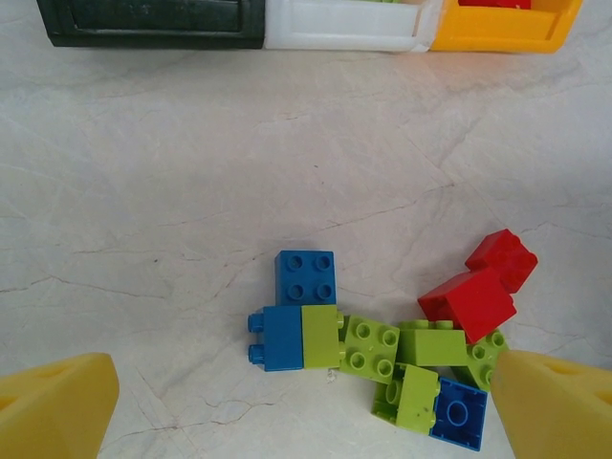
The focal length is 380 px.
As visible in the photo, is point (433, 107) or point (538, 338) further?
point (433, 107)

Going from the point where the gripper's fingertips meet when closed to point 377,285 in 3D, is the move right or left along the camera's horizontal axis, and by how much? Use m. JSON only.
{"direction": "right", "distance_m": 0.048}

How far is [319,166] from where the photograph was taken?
0.25 metres

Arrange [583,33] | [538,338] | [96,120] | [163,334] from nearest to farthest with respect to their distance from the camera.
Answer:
[163,334] < [96,120] < [538,338] < [583,33]

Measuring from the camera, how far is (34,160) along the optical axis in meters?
0.21

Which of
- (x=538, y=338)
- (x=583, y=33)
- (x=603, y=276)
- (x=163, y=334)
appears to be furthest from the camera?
(x=583, y=33)

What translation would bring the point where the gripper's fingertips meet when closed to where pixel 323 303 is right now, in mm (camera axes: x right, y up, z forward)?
(12, -5, 116)

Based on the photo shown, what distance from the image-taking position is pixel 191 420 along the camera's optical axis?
0.20 metres

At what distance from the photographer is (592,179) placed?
0.31 metres

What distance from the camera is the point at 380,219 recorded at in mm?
253

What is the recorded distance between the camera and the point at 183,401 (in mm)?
198

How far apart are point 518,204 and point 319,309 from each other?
0.19 m

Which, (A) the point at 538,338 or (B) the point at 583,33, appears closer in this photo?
(A) the point at 538,338

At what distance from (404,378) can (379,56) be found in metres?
0.23

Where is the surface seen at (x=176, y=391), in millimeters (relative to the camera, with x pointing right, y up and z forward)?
(-66, -85, 198)

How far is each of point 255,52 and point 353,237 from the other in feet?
0.49

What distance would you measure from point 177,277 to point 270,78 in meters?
0.15

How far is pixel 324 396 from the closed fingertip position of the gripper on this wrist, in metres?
0.14

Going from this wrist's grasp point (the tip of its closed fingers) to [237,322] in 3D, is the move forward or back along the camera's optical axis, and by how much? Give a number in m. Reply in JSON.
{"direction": "forward", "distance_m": 0.122}

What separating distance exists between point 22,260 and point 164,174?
0.09 m

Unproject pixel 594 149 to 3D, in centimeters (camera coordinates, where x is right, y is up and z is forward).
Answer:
(25.2, 7.0, 31.9)

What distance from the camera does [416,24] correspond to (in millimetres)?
256

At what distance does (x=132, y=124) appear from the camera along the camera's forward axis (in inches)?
9.08

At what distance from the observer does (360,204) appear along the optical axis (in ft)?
0.83

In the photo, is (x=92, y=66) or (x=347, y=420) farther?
(x=92, y=66)

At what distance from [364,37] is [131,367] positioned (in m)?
0.25

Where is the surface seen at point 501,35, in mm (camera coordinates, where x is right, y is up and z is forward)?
(151, 146, 278)
